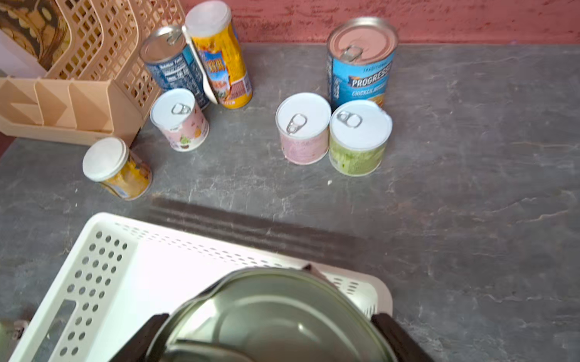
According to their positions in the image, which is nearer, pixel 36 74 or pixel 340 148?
pixel 340 148

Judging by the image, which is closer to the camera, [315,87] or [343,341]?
[343,341]

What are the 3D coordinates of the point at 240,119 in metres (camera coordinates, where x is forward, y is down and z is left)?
(0.452, -0.101, 0.090)

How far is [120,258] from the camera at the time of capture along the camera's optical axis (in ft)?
1.089

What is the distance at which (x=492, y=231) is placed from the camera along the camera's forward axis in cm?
32.5

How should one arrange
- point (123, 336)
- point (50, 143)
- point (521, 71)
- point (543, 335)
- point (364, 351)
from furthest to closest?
point (50, 143) > point (521, 71) > point (123, 336) > point (543, 335) > point (364, 351)

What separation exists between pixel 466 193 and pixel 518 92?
0.184m

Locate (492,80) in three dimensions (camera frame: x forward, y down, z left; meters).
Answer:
(0.426, -0.143, -0.306)

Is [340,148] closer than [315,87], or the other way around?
[340,148]

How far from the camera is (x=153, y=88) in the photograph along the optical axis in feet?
1.614

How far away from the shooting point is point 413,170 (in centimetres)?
37.1

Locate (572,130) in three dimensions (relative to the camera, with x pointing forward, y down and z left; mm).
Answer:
(373, -61, -366)

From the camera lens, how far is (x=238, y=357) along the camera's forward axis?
0.070 meters

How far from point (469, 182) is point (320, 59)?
0.312 m

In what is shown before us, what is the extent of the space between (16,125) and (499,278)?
79.3cm

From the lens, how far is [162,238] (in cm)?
30.5

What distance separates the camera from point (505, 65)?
1.431ft

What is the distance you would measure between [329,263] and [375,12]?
42.4 cm

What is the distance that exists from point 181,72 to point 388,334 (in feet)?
1.402

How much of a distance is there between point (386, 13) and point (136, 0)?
44.4 centimetres

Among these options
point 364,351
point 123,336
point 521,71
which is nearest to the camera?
point 364,351

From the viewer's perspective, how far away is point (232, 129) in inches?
17.47

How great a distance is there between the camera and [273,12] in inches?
20.38
